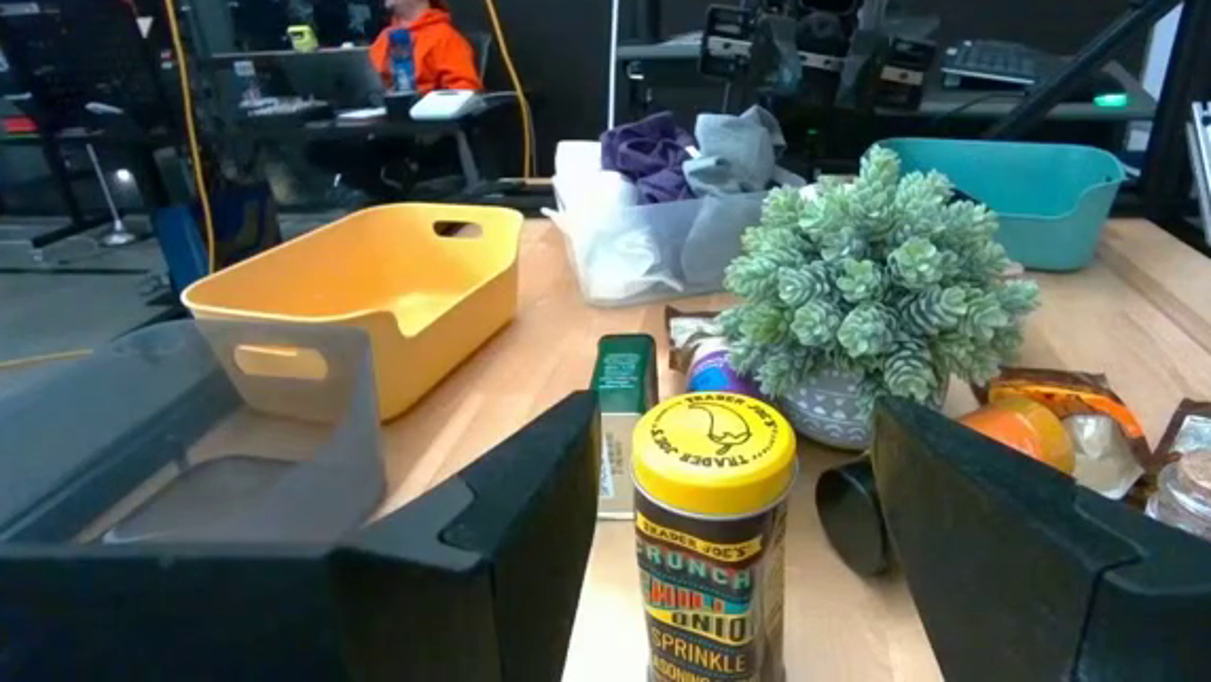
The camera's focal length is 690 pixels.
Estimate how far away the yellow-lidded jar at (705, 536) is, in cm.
20.5
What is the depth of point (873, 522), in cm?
27.4
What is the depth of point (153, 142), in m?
2.236
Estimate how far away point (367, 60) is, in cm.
248.0
